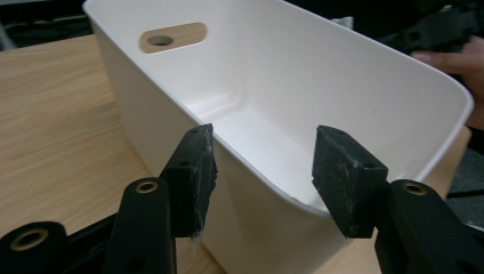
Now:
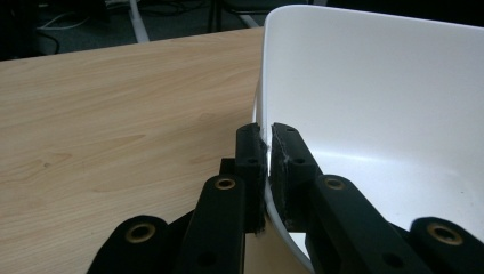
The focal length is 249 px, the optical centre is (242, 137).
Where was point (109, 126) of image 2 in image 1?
out of view
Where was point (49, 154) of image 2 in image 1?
out of view
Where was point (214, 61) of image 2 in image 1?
[52, 66]
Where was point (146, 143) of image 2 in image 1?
out of view
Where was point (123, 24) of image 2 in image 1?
out of view
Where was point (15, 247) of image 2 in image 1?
out of view
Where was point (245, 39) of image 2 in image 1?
[92, 43]
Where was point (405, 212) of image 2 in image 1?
hidden
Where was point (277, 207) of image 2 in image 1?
on the gripper
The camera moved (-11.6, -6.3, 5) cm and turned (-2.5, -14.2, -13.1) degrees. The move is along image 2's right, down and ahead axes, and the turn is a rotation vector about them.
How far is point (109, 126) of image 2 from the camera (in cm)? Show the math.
In image 1: out of view, so can't triangulate
Depth by eye ≈ 27.7 cm
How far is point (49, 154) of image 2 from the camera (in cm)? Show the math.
In image 1: out of view, so can't triangulate
Depth by eye ≈ 24.6 cm
